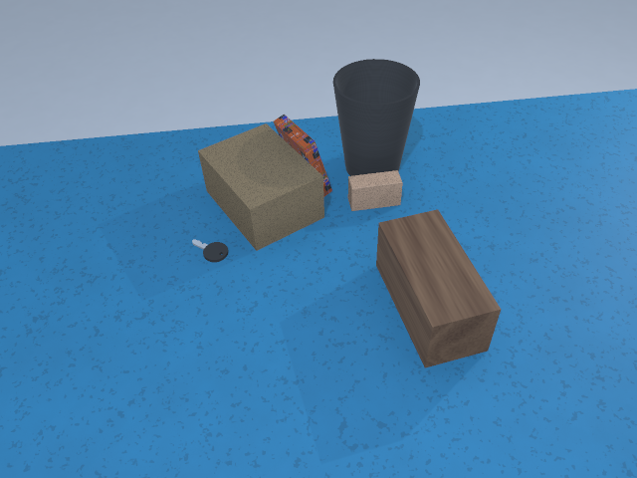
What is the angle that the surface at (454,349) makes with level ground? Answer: approximately 90°
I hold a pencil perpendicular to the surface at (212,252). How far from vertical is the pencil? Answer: approximately 0°
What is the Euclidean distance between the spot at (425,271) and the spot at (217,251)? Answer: approximately 8.7 inches
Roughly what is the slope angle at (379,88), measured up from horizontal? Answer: approximately 83°
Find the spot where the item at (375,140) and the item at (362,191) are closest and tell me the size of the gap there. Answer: approximately 0.6 inches
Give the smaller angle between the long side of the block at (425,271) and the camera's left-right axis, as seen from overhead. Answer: approximately 74°
